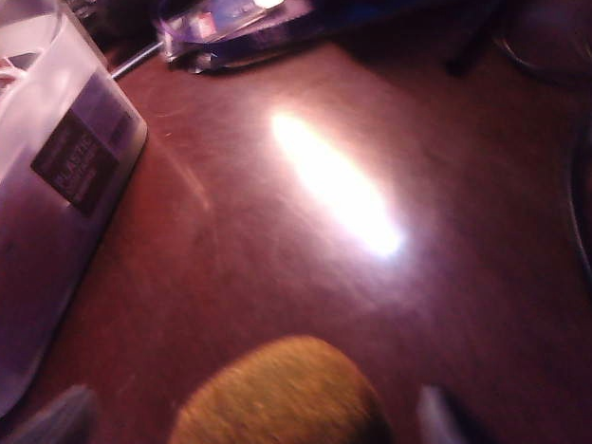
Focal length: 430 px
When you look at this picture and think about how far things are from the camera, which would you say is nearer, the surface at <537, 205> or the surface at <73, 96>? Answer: Comparing the surface at <537, 205> and the surface at <73, 96>, the smaller distance from the camera belongs to the surface at <537, 205>.
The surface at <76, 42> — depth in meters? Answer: The camera sees the surface at <76, 42> at a depth of 0.251 meters.
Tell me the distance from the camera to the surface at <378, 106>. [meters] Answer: The surface at <378, 106> is at a depth of 0.258 meters.
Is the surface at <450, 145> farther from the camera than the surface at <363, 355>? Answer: yes
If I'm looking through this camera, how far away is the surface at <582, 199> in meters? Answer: The surface at <582, 199> appears at a camera distance of 0.186 meters.
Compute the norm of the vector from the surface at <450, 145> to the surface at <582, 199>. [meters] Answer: The 3D distance between the surface at <450, 145> and the surface at <582, 199> comes to 0.065 meters.
